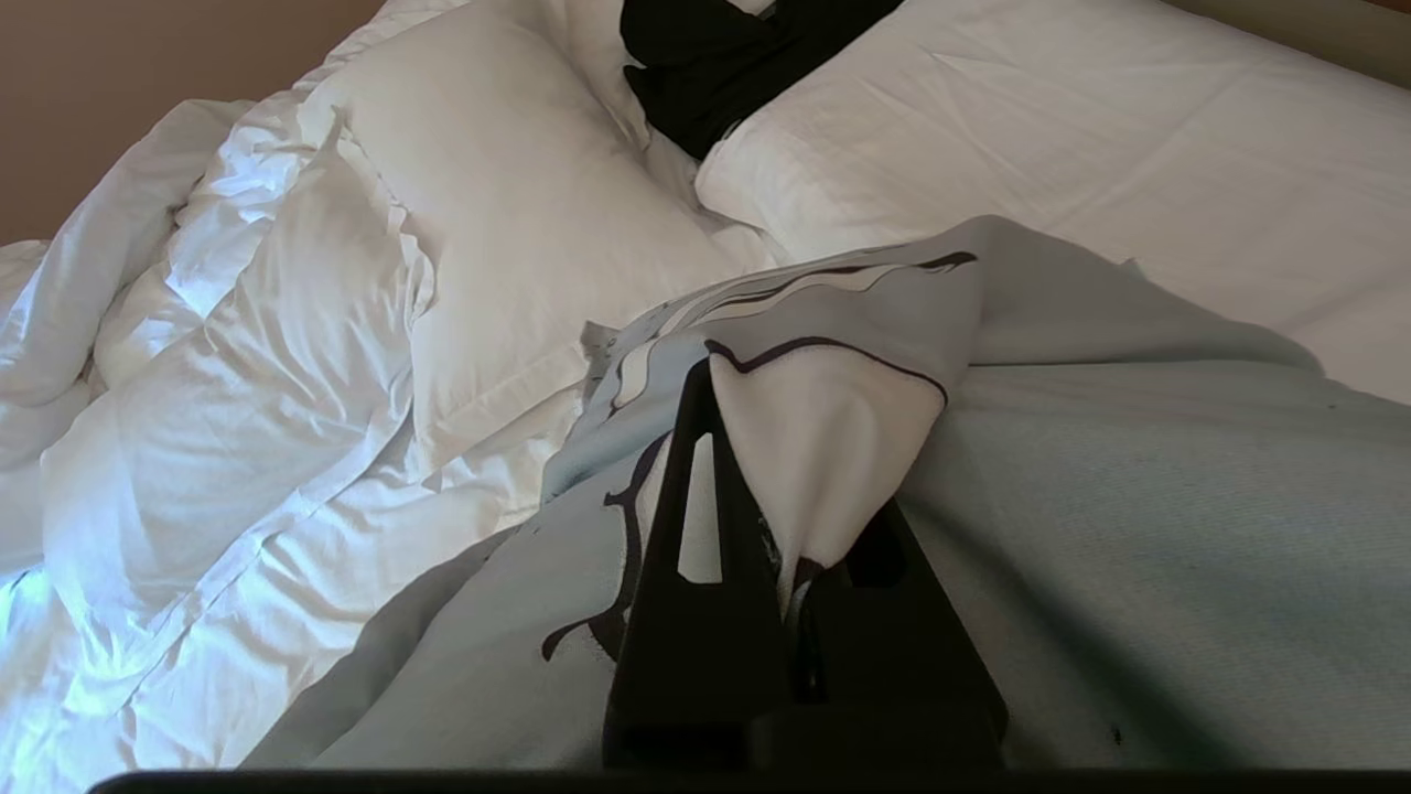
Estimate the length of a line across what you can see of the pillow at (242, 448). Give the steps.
Physical size ≈ 30.9 cm
Edges: (150, 365), (311, 510)
Size in the image = √((311 - 150)² + (510 - 365)²) = 217 px
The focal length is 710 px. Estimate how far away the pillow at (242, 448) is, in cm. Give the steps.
Distance = focal length · physical size / size in the image = 710 · 30.9 / 217 = 101.1 cm
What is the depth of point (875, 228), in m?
0.679
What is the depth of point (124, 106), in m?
1.925
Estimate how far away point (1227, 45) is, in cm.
60.1
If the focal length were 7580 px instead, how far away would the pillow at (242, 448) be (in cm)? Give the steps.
Distance = focal length · physical size / size in the image = 7580 · 30.9 / 217 = 1079.4 cm
